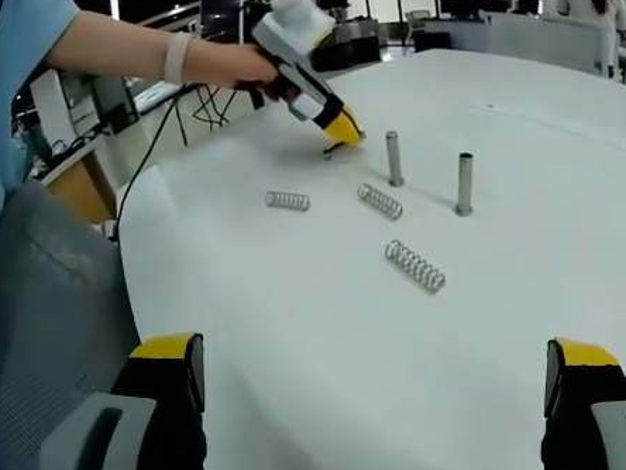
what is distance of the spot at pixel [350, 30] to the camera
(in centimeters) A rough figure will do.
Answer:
422 centimeters or so.
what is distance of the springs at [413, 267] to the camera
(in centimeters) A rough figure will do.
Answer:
21 centimeters or so.
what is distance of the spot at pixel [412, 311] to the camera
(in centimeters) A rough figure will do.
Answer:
19 centimeters or so.
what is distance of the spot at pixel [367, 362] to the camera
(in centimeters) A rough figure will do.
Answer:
17 centimeters or so.
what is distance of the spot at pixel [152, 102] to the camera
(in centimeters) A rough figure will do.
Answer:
47 centimeters or so.
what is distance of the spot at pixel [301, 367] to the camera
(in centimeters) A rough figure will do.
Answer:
18 centimeters or so.
